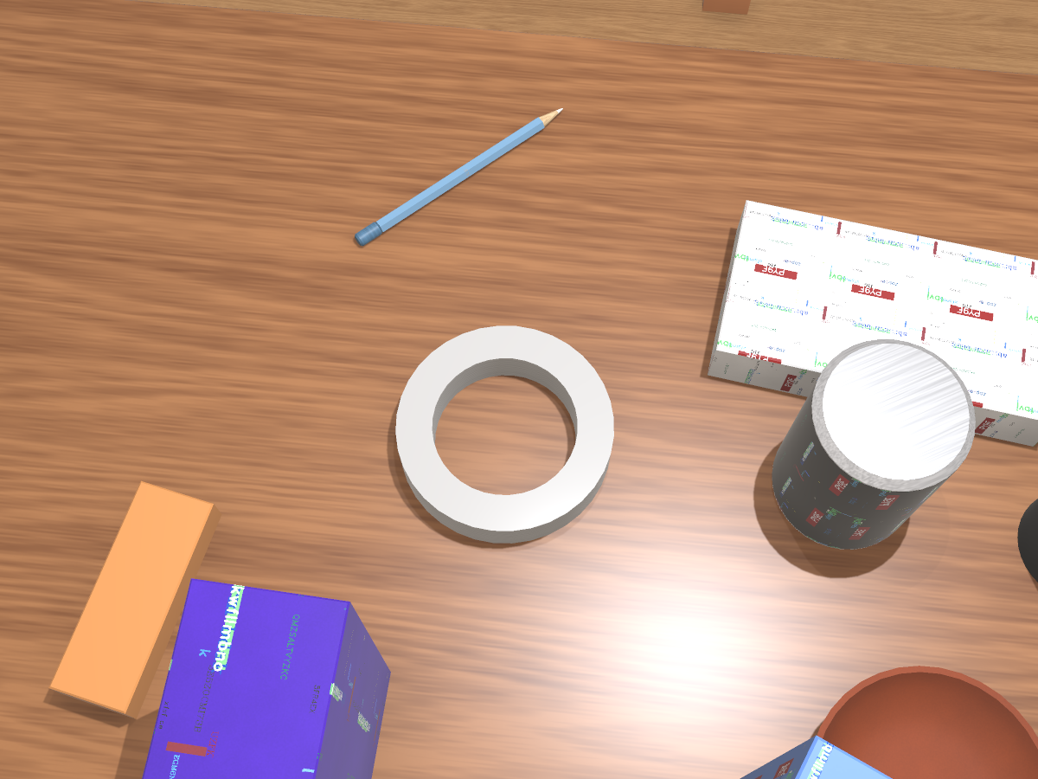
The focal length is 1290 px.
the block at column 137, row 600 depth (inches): 25.3
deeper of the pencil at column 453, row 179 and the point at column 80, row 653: pencil at column 453, row 179
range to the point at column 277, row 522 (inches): 26.7
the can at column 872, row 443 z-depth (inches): 22.7
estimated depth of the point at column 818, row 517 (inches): 25.1
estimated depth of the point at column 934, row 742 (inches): 24.9
